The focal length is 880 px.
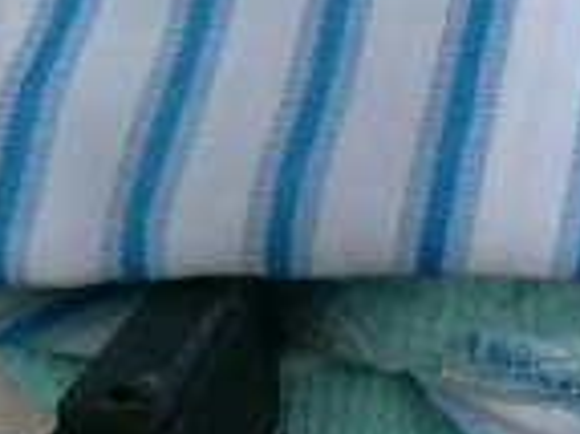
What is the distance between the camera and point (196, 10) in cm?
8.6

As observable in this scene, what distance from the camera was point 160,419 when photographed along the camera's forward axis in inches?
2.65

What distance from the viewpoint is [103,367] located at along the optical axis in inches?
2.85

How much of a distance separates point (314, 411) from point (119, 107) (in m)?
0.036

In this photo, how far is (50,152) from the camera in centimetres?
8.6

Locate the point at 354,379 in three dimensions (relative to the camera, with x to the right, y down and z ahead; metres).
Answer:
(0.007, 0.017, 0.093)

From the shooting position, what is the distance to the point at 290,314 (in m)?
0.091

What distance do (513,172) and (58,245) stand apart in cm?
4.1

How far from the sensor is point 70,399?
2.71 inches

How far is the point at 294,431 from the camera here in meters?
0.093

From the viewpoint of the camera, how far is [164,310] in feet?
0.265

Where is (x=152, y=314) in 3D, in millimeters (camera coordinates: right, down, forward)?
(-12, 9, 80)

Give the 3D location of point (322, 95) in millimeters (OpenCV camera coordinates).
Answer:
(3, -11, 80)

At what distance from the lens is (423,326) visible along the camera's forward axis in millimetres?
86

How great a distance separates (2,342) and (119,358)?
0.026 metres

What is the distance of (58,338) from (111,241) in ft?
0.048

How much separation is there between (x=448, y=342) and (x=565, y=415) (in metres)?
0.014

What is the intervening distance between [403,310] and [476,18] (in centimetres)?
2.9
